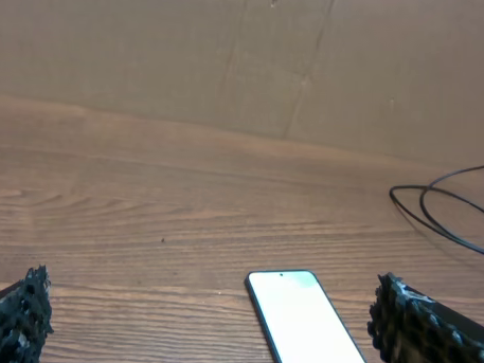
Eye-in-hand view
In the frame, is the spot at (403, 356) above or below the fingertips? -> below
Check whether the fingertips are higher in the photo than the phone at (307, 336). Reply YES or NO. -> YES
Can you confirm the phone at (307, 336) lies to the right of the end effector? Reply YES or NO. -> YES
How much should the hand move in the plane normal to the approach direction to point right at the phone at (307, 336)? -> 77 mm right, 176 mm down
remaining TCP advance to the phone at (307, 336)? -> about 127 mm
